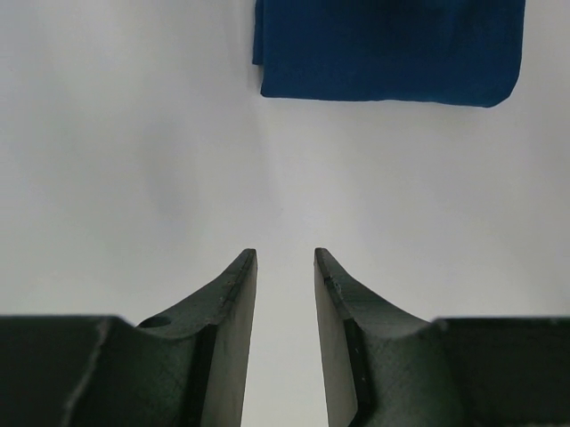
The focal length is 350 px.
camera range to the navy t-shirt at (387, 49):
23.7 cm
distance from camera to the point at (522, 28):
25.0 cm
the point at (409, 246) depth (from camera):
30.3 cm
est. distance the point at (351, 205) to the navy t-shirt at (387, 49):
11.9 cm
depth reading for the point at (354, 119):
27.3 cm
